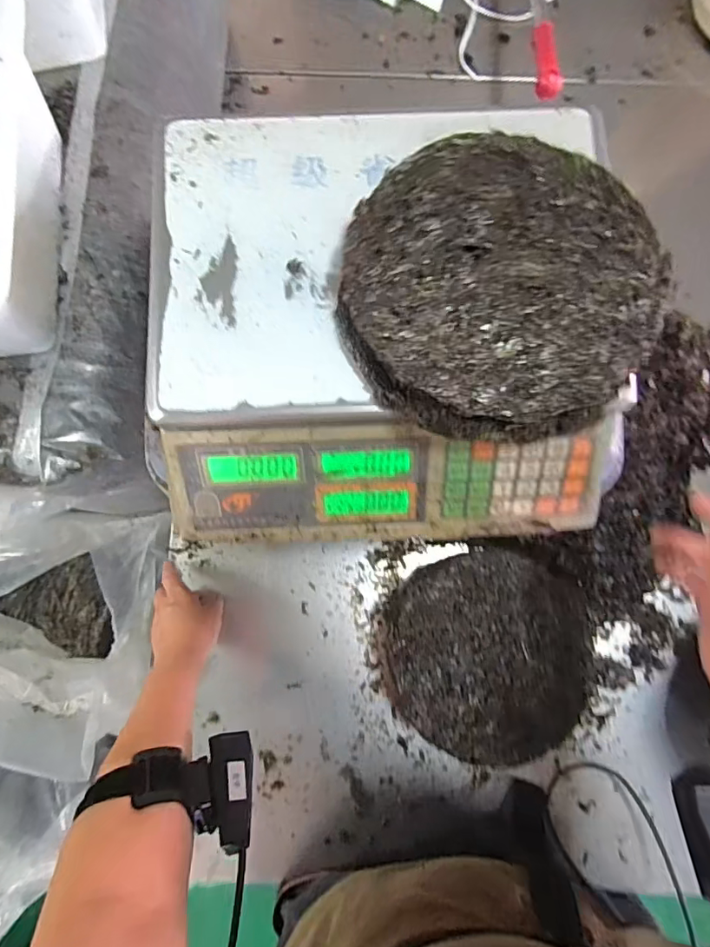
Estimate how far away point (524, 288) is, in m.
0.312
